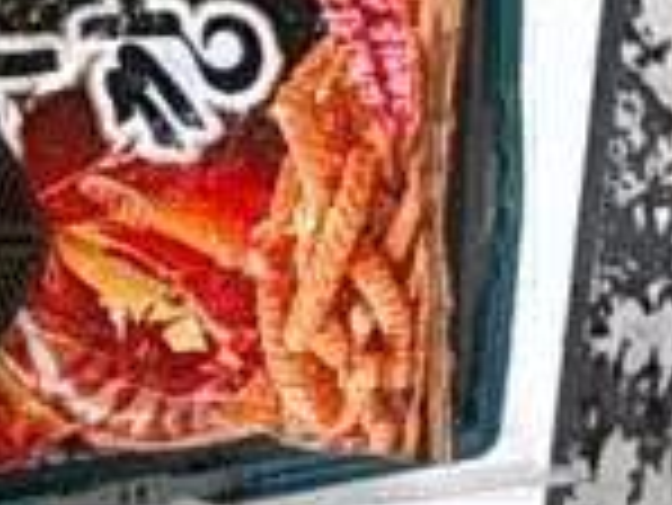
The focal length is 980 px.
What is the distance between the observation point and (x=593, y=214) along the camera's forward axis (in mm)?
1842

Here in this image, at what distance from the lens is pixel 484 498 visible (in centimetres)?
60.8

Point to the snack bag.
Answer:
(164, 245)

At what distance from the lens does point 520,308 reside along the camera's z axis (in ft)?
2.02

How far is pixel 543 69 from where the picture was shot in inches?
24.07

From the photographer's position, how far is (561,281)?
2.106ft

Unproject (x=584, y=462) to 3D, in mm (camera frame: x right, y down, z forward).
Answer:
(474, 401, 1875)

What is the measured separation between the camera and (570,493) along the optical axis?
185.3cm

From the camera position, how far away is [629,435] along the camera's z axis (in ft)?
6.42

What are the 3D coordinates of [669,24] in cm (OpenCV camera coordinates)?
(66.5, -45.5, 194.0)

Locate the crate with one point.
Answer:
(480,196)

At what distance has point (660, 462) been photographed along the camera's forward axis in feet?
6.68
